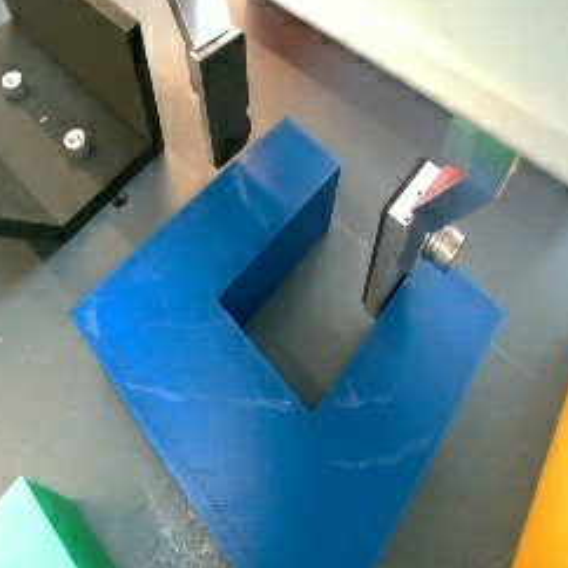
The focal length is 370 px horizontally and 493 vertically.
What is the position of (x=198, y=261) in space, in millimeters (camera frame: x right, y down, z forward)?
(-30, -6, 127)

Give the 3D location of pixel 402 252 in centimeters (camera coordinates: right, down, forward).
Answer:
(3.5, -0.7, 10.9)

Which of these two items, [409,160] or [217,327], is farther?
[409,160]

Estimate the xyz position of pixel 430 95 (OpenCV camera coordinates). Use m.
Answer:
(0.084, -0.081, 0.211)

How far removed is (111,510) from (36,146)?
13.2 centimetres

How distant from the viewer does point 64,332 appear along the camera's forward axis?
0.461 feet

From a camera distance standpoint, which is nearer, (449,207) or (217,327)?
(449,207)

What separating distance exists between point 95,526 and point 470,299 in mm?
137

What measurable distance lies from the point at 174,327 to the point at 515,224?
0.161m

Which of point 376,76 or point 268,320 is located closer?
point 268,320

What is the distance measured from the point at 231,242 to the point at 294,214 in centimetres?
2.5

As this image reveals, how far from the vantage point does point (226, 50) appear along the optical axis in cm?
14.2

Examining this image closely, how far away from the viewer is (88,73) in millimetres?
179

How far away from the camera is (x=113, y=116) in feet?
0.594

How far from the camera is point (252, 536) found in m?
0.090

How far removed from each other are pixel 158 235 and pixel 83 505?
2.82 inches

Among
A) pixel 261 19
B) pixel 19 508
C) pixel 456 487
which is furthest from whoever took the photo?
pixel 261 19

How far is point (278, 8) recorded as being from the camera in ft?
0.786

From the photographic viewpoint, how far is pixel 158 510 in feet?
0.387

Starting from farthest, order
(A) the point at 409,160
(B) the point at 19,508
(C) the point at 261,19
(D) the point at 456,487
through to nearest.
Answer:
(C) the point at 261,19 → (A) the point at 409,160 → (D) the point at 456,487 → (B) the point at 19,508

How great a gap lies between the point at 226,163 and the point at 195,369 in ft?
0.256

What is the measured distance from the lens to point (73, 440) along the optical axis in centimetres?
12.5

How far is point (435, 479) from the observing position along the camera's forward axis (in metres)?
0.127
